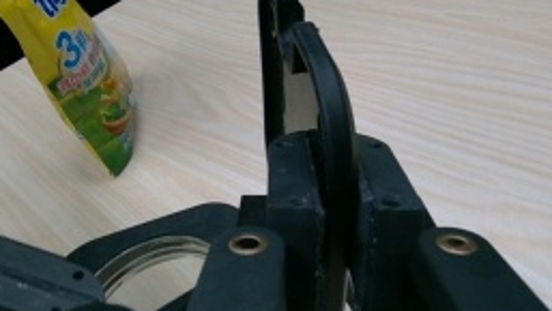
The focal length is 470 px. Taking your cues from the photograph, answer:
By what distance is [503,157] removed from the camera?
0.260 m

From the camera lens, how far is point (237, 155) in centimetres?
31.4

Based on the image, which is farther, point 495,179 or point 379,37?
point 379,37

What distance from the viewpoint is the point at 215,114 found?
0.353 meters

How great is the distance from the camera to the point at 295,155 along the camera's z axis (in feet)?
0.309

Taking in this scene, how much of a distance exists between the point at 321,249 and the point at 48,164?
0.331m

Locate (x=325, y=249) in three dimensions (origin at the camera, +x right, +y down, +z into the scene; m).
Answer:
(0.009, 0.016, 0.082)

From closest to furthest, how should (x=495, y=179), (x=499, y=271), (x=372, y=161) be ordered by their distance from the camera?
(x=499, y=271) → (x=372, y=161) → (x=495, y=179)

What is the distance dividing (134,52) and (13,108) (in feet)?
0.396

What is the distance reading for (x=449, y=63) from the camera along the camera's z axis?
0.332 m

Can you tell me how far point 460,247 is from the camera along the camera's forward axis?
0.224 ft

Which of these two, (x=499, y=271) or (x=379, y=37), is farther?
(x=379, y=37)

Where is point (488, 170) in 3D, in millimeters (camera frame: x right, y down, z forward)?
(118, 8, 256)

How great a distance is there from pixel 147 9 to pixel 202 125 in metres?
0.249

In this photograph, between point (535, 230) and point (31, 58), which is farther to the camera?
point (31, 58)

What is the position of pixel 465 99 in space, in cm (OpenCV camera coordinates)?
(12.4, -3.7, 30.1)

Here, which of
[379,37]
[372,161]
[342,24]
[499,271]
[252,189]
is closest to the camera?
[499,271]

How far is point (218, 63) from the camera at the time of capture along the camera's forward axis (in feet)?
1.331

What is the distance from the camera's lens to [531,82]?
0.299 m

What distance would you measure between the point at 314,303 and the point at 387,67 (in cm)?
29.2

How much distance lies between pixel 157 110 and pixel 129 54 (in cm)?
11.6

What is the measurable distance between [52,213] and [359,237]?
28.7cm

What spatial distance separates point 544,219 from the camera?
8.93 inches
